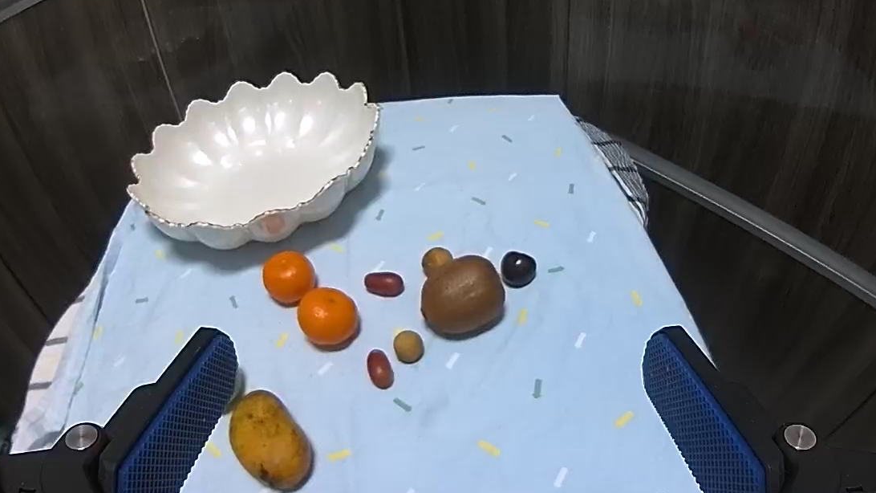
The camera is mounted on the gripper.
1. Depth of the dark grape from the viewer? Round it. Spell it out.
Thirty-nine centimetres
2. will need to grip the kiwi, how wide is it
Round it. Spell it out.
Six centimetres
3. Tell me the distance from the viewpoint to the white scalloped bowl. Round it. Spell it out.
Fifty-seven centimetres
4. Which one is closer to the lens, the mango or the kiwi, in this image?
The mango
